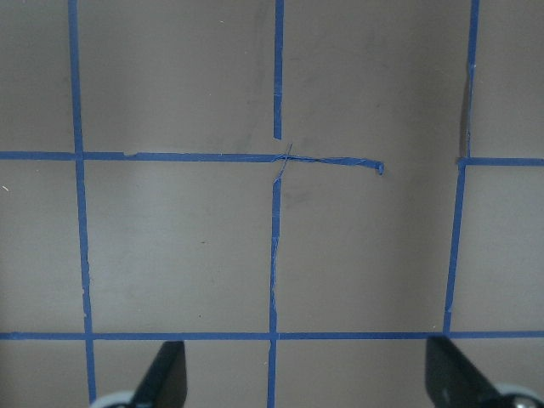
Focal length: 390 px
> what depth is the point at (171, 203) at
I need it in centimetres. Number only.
49.8
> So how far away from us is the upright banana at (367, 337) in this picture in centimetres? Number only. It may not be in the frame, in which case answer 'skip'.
skip
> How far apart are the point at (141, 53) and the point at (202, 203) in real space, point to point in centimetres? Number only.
19.4
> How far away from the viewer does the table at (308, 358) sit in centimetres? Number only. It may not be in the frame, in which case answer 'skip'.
53.6
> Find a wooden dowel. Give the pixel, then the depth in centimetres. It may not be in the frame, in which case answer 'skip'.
skip
